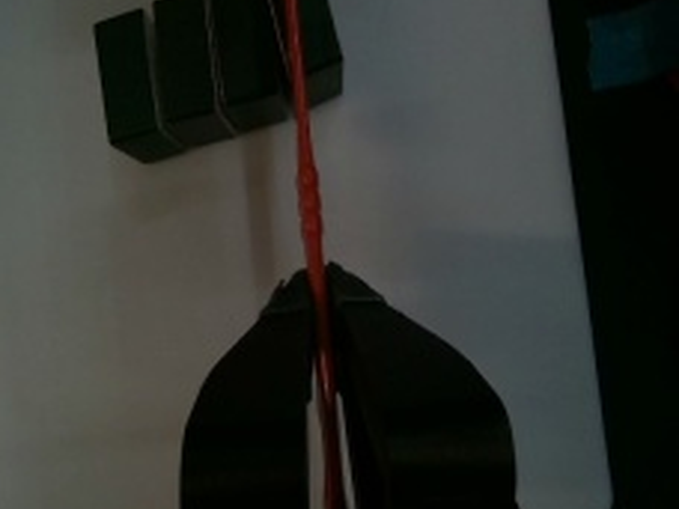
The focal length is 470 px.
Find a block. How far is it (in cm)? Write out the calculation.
Position in the image: (132, 114)
Endpoints: (104, 97), (153, 83)
Size in pixels = sqrt((153 - 104)^2 + (97 - 83)^2) = 51 px
Actual size: about 1.7 cm
Distance = focal length * actual size / size in pixels = 470 * 1.7 / 51 = 15.7 cm
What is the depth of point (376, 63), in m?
0.191
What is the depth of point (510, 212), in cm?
18.5
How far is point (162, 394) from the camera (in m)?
0.192
